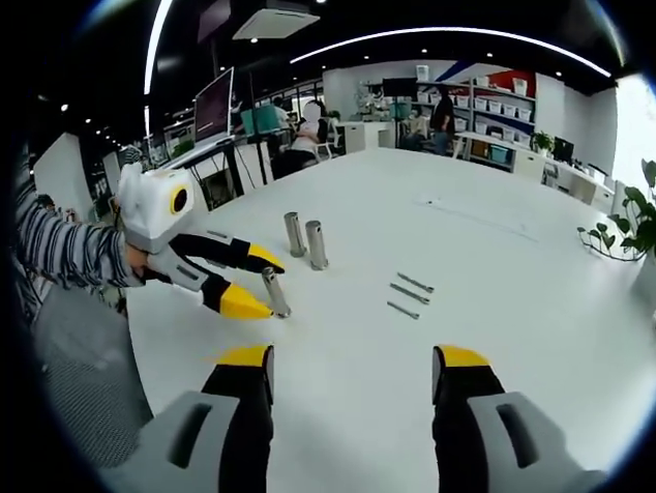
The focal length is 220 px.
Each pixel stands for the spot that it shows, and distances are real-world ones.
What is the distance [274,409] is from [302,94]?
6.429 metres

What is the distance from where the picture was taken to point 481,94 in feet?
10.085

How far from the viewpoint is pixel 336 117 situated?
3.874m

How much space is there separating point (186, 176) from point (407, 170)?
65.5 centimetres

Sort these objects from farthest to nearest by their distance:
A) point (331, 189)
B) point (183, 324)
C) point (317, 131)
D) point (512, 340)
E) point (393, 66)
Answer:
point (393, 66)
point (317, 131)
point (331, 189)
point (183, 324)
point (512, 340)

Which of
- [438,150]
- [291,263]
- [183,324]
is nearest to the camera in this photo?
[183,324]

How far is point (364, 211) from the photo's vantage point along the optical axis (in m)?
0.420

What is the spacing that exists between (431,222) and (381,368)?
0.287 m

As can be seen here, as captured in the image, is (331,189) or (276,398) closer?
(276,398)

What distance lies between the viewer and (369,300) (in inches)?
9.32

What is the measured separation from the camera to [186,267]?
16.9 centimetres

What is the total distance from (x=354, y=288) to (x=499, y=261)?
0.741ft

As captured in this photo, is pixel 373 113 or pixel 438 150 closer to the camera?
pixel 438 150

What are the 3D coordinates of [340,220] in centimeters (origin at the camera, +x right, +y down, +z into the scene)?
(2.4, -4.9, 40.2)

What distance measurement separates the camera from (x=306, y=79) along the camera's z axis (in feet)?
15.431

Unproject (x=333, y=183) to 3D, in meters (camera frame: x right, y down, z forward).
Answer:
(0.015, -0.171, 0.583)

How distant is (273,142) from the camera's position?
227.0cm

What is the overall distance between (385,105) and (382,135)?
951 mm

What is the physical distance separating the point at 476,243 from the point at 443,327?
0.608 ft

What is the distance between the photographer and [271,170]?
87.95 inches

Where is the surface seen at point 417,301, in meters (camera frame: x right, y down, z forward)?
(0.099, 0.062, 0.225)

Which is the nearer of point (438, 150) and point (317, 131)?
point (317, 131)

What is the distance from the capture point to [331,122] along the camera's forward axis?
334.4 cm
